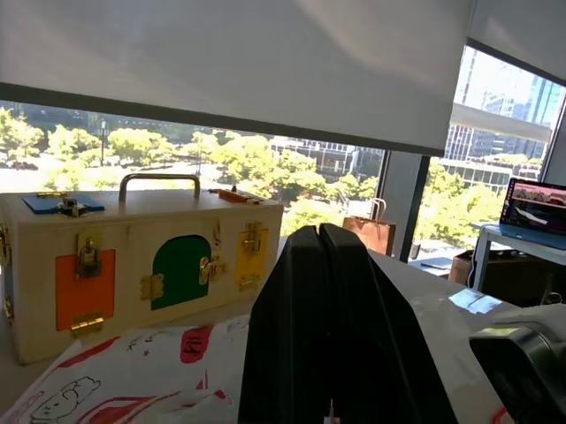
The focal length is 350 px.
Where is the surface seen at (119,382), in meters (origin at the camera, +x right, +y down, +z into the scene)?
(-0.147, 0.150, 0.308)

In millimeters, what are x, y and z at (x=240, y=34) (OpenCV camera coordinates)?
(-89, -369, 695)

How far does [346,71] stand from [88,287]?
29.13 inches

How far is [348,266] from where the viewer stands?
72 millimetres

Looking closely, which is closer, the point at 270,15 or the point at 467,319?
the point at 467,319

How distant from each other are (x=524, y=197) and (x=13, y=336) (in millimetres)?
1354

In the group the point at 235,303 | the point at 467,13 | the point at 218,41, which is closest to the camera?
the point at 235,303

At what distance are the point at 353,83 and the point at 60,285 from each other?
2.520 feet

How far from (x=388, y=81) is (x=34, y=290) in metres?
0.893

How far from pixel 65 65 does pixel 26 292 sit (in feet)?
1.412

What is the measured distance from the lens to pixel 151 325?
0.406 meters

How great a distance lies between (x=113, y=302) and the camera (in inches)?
14.43

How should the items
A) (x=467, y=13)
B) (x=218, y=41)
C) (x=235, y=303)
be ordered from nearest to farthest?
(x=235, y=303)
(x=218, y=41)
(x=467, y=13)

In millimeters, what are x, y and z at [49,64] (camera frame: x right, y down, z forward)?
(-381, -247, 555)

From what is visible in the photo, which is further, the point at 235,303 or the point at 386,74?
the point at 386,74

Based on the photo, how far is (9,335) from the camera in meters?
0.348

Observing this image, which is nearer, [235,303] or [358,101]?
[235,303]

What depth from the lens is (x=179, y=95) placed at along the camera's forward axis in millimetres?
666

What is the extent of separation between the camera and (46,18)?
1.766 feet

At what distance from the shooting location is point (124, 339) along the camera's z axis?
1.201 feet

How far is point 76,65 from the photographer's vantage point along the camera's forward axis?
0.574 m

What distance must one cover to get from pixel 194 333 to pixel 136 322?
0.066m

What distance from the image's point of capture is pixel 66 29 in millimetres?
554
